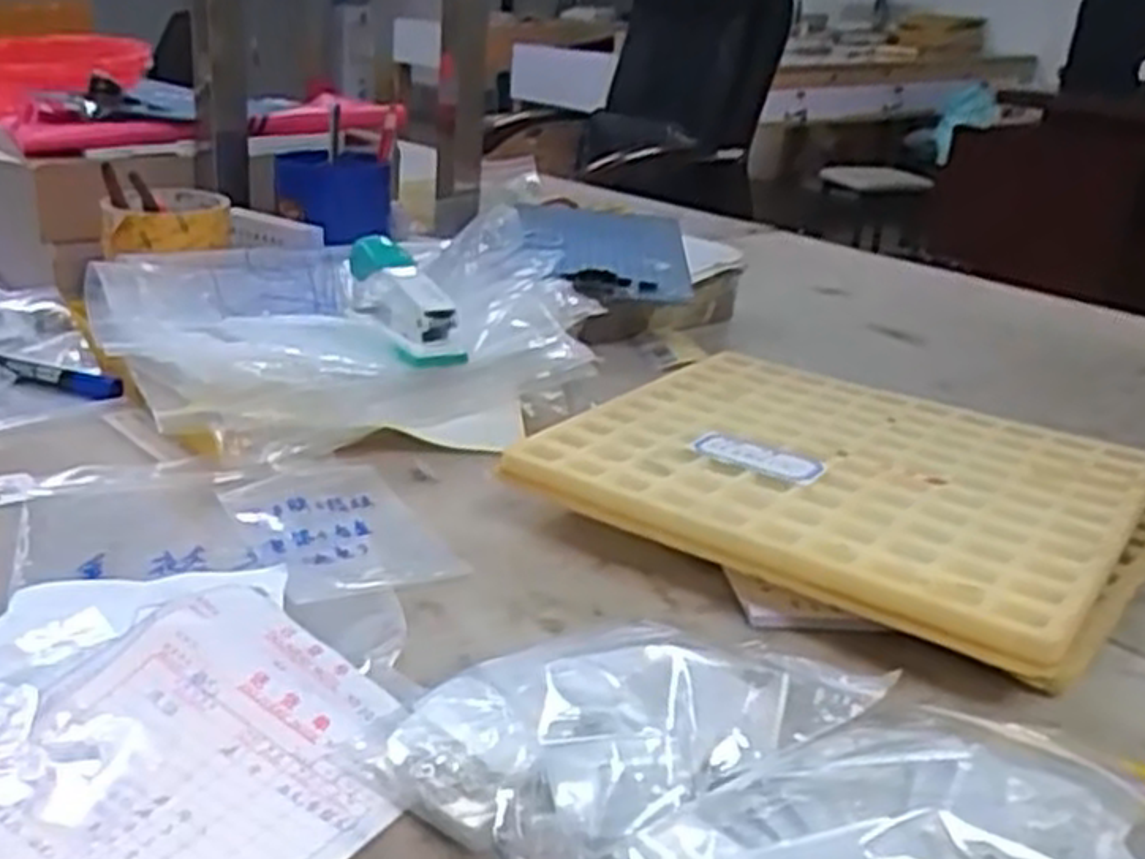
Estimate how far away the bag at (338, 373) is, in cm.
70.1
